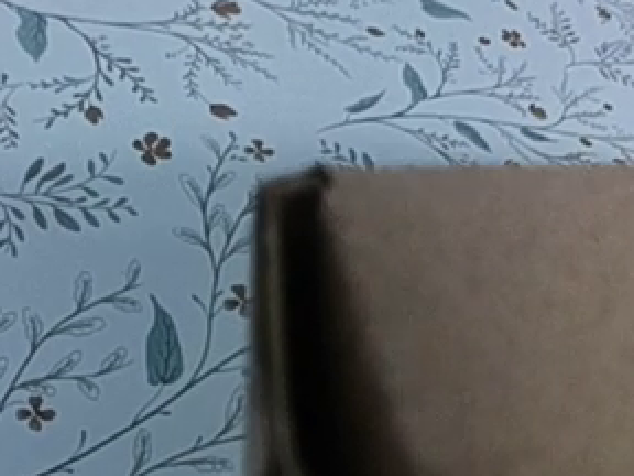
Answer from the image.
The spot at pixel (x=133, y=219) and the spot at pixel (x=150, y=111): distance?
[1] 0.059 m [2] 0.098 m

[1] 0.059 m

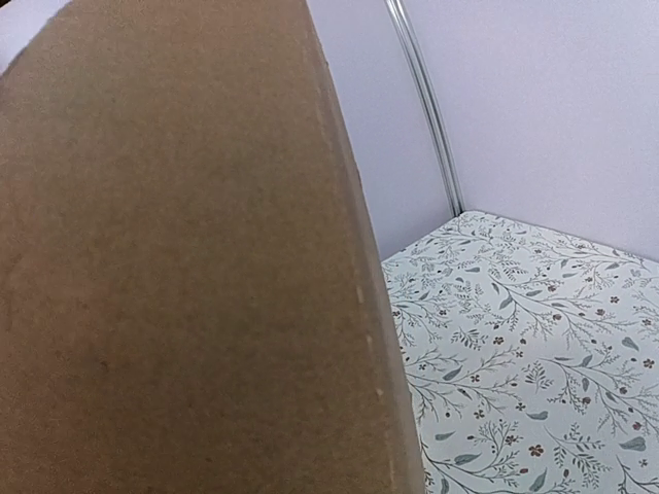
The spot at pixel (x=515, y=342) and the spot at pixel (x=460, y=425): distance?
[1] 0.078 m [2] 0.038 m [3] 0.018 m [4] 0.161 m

[4] 0.161 m

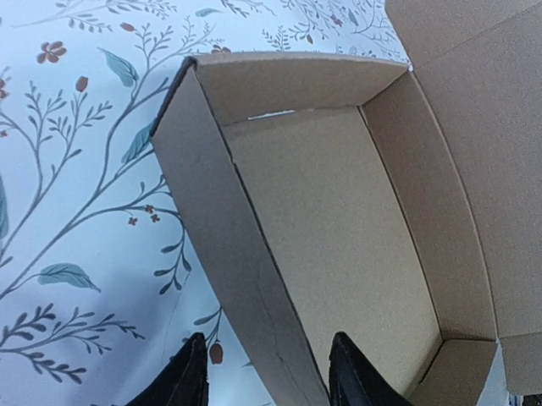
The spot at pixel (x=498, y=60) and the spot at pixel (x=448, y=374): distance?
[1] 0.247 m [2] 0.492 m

[1] 0.247 m

